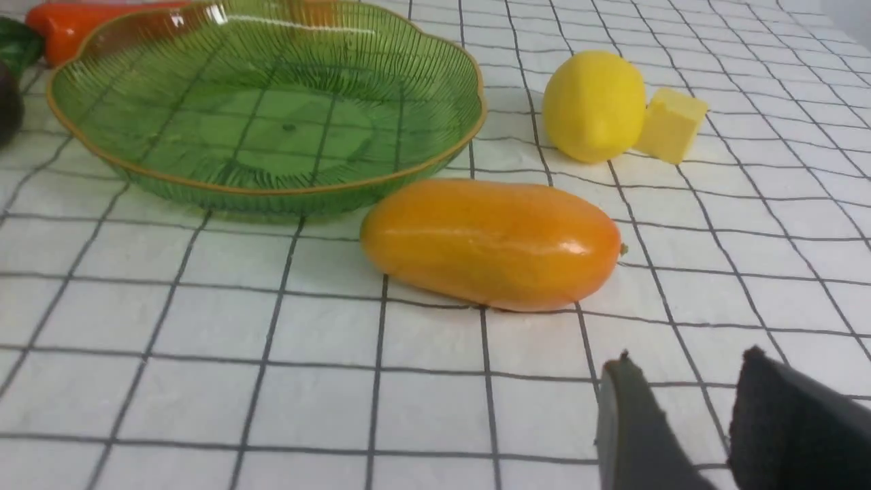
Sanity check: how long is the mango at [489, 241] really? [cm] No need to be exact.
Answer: ~12 cm
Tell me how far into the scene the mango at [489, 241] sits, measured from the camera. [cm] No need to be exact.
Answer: ~27 cm
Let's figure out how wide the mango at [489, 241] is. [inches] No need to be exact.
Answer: ~2 in
